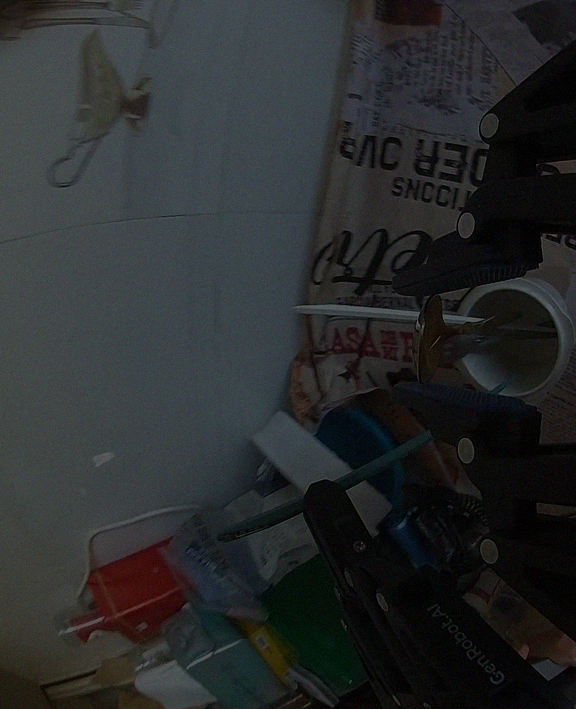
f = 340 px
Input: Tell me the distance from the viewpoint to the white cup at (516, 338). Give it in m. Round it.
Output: 0.22 m
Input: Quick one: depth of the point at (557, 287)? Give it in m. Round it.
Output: 0.22 m
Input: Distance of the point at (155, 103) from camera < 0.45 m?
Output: yes
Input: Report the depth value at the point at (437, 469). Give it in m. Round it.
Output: 0.34 m
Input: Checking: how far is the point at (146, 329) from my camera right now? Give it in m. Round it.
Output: 0.29 m
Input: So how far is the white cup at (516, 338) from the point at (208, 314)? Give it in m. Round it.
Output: 0.28 m
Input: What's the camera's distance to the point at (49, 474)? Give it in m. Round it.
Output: 0.27 m
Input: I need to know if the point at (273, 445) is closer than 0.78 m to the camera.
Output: yes
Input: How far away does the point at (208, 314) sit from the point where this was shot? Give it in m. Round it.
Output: 0.33 m
